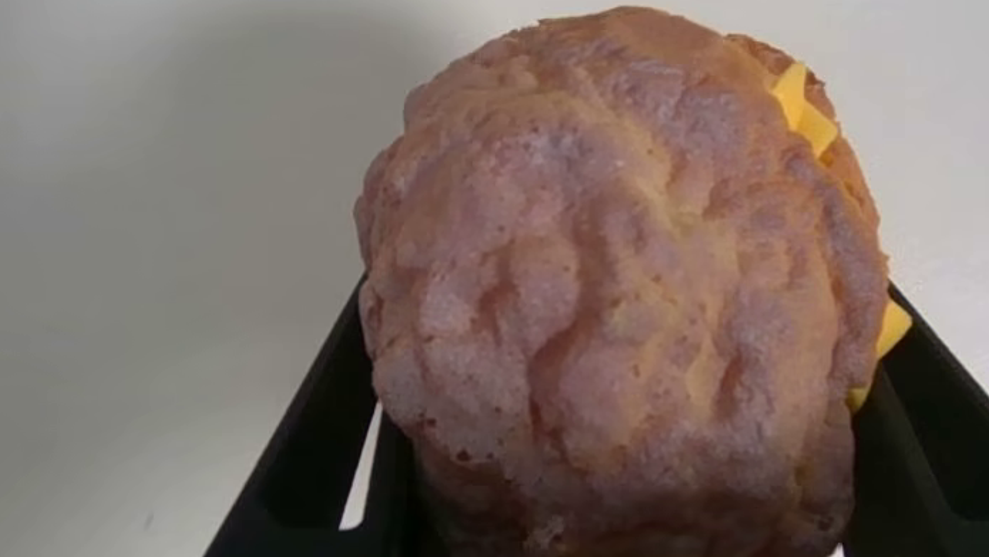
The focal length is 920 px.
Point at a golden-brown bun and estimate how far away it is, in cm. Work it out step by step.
Pixel: (626, 271)
Opposite edges: (377, 392), (878, 249)
Apparent span = √((878 − 377)² + (392 − 249)²) = 521 px
Physical span ≈ 4.9 cm
Depth = focal length × physical span ÷ apparent span = 920 × 4.9 ÷ 521 = 8.7 cm
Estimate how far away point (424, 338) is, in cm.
8.2
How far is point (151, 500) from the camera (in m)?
0.21
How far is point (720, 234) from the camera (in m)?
0.08
